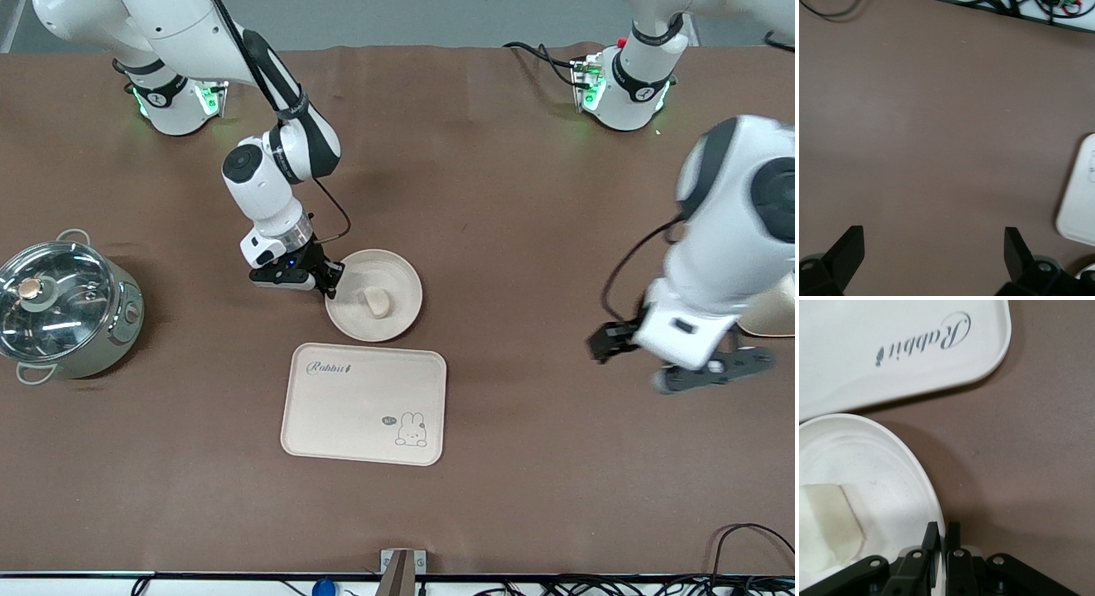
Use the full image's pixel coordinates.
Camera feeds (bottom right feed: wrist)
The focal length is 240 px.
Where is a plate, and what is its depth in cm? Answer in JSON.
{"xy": [866, 455], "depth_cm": 19.0}
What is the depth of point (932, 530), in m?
0.15
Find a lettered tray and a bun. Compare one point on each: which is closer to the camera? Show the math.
Lettered tray: at (854, 355), depth ≈ 21.2 cm
Bun: at (819, 529), depth ≈ 17.6 cm
Compare the depths: 17.6 < 21.2
Answer: bun
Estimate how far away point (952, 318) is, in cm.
18.6
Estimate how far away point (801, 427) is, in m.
0.19
